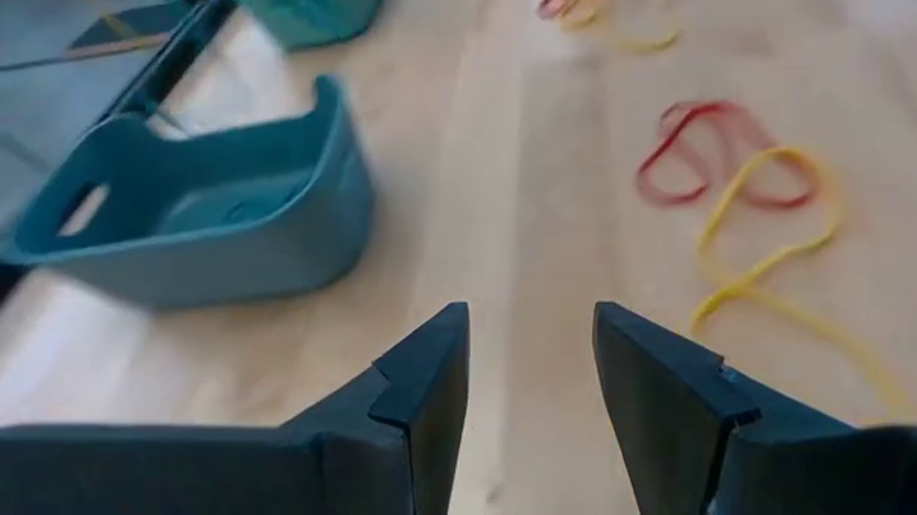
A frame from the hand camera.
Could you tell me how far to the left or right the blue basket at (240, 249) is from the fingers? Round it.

11 cm left.

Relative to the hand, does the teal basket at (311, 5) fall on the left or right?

Left.

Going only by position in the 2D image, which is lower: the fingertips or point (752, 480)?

Point (752, 480).

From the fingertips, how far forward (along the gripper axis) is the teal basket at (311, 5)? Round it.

30 cm.

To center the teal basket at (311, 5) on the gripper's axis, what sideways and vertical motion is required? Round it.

14 cm left, 10 cm up.

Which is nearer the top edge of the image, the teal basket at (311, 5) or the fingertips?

The teal basket at (311, 5).

